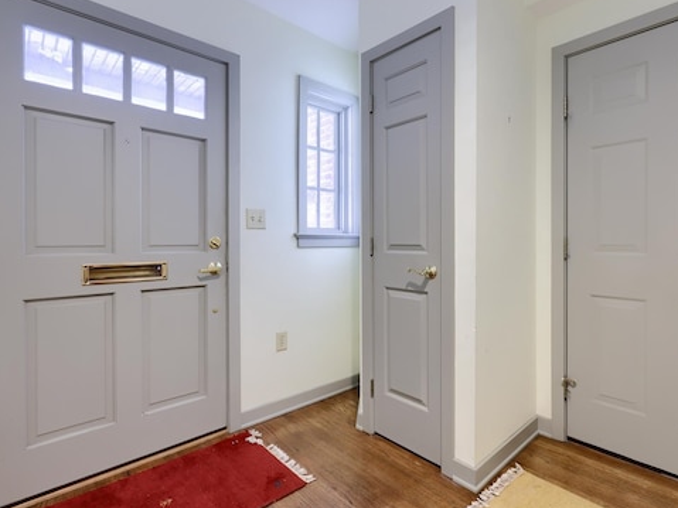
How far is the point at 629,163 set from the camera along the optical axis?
1714mm

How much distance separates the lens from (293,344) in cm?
254

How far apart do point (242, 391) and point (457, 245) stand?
4.92ft

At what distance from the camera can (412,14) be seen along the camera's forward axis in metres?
1.87

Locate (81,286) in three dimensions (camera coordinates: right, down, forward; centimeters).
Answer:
(-114, 14, 186)

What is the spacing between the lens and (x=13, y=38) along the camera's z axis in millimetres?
1691

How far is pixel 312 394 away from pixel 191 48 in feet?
7.09

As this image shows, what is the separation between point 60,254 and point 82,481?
103cm

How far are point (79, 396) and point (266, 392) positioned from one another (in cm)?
92

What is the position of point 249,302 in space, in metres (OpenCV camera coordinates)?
(-0.51, 0.28, 2.34)

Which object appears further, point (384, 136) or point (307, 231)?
point (307, 231)

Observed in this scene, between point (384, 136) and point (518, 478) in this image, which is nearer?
point (518, 478)

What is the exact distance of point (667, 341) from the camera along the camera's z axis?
1.62 meters

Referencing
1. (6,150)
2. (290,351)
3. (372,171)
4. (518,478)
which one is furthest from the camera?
(290,351)

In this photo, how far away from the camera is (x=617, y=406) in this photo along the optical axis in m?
1.79

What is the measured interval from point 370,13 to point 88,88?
56.8 inches

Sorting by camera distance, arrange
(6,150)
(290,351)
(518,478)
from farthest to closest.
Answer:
(290,351) > (6,150) > (518,478)

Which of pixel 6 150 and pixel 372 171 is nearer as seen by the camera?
pixel 6 150

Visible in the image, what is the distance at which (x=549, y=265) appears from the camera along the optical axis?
2.02 meters

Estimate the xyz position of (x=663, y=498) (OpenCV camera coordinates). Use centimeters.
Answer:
(136, 103, 149)

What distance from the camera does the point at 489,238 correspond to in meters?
1.72

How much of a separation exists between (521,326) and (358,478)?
1.10 m

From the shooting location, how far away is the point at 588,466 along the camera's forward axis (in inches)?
68.9
